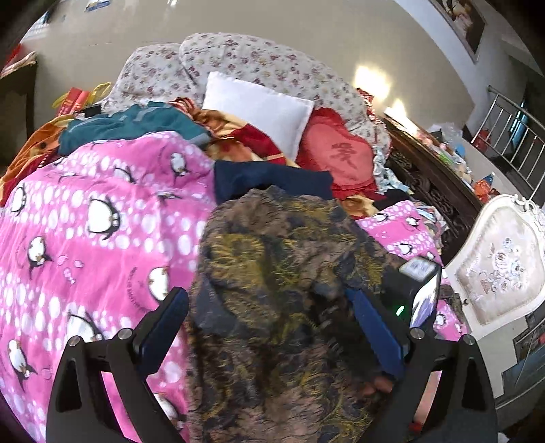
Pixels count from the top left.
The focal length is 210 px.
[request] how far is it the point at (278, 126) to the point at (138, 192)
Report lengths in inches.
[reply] 22.5 inches.
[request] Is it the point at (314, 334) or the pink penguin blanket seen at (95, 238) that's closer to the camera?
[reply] The pink penguin blanket seen at (95, 238).
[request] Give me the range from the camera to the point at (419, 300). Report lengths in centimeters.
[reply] 13.4 centimeters.
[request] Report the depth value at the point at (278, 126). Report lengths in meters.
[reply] 0.663 meters.
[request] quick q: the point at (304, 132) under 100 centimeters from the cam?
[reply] Yes.
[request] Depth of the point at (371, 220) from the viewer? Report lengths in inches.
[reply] 24.5 inches.
